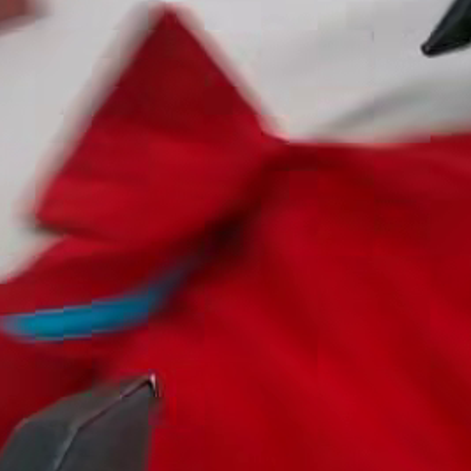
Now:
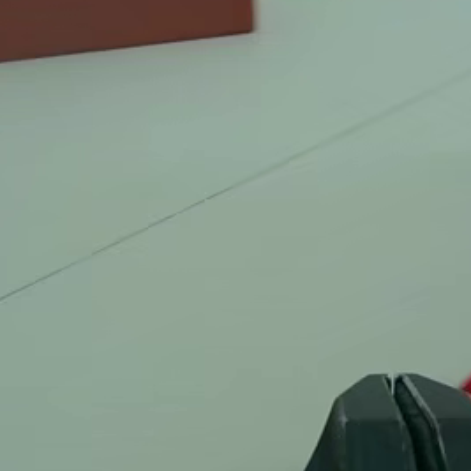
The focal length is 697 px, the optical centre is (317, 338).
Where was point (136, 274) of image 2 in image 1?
hidden
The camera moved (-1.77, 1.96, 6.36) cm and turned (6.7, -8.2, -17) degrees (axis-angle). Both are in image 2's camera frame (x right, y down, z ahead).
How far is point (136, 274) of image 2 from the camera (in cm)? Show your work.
In image 1: hidden, so can't triangulate
Depth by eye ≈ 24.6 cm
